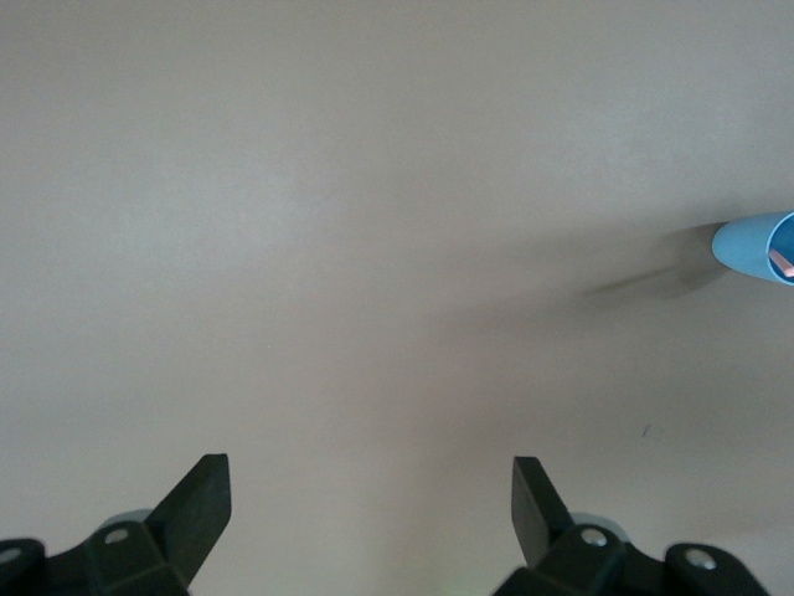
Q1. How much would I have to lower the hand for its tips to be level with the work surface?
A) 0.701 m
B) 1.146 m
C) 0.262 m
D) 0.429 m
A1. D)

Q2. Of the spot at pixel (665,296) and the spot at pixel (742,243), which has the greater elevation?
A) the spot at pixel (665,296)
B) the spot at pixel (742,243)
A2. B)

